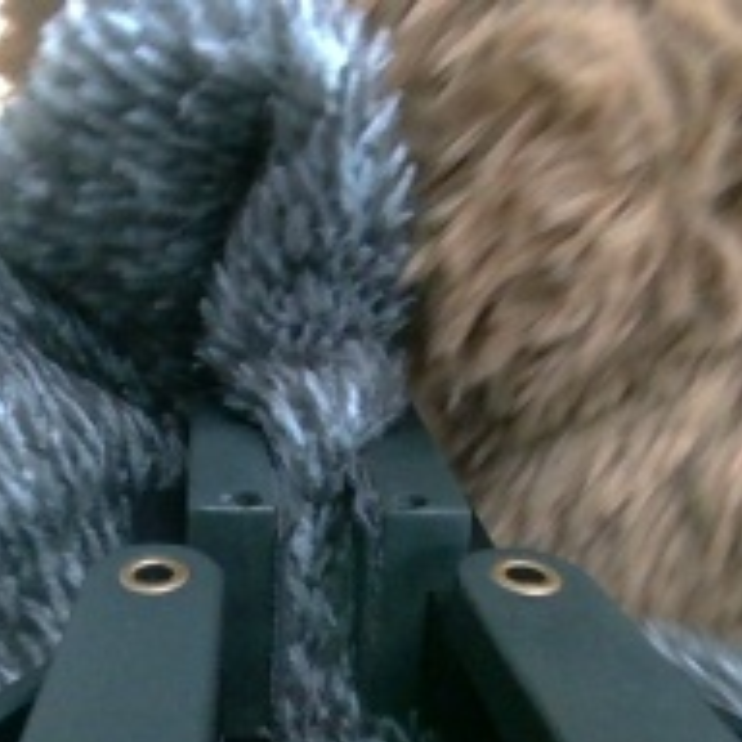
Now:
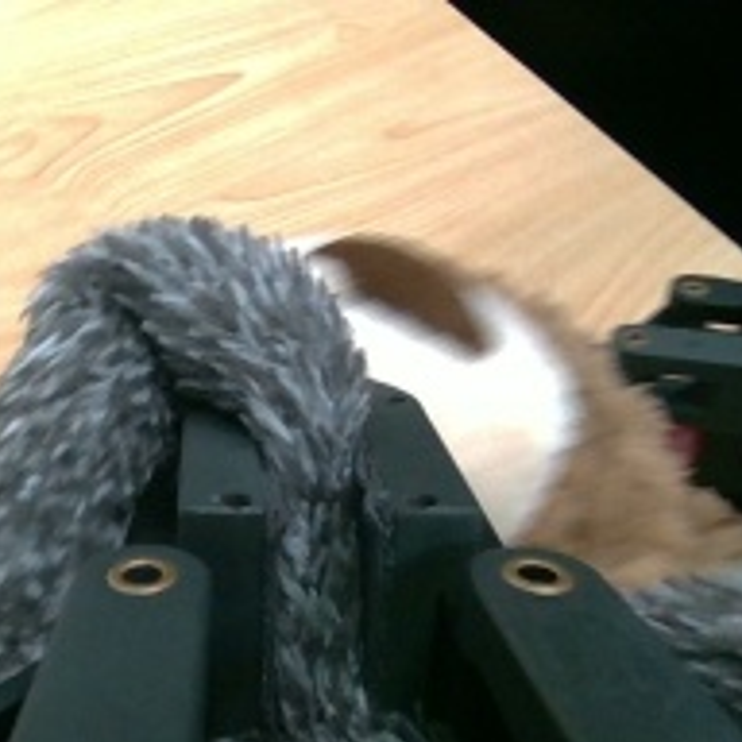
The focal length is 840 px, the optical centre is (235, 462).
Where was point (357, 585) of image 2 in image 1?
on the gripper
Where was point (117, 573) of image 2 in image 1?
on the gripper
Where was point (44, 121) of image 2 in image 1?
out of view
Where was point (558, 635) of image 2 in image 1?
on the gripper
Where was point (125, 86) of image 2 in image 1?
out of view
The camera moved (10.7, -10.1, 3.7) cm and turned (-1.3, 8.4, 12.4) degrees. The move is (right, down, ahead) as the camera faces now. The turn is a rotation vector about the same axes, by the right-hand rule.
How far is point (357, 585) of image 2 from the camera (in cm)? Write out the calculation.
In image 1: it moves with the camera, so can't triangulate
Depth by eye ≈ 9.2 cm
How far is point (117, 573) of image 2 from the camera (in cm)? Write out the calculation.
In image 1: it moves with the camera, so can't triangulate
Depth by eye ≈ 7.8 cm
